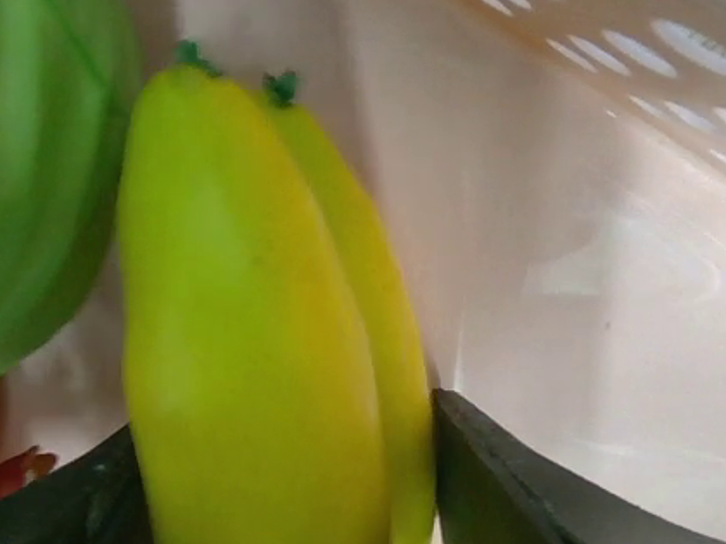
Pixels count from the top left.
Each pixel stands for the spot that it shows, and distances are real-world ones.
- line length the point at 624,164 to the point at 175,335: 9 cm
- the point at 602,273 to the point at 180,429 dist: 9 cm
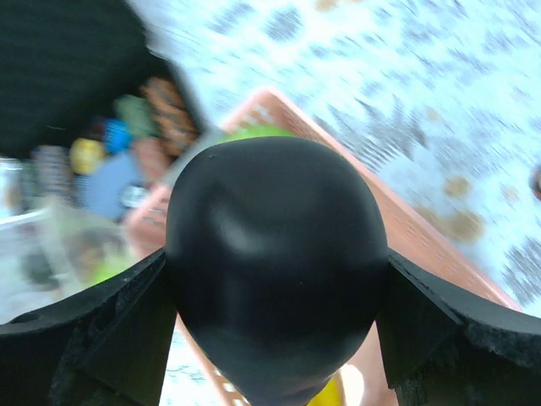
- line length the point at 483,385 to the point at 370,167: 33 cm
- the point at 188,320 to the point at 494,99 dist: 37 cm
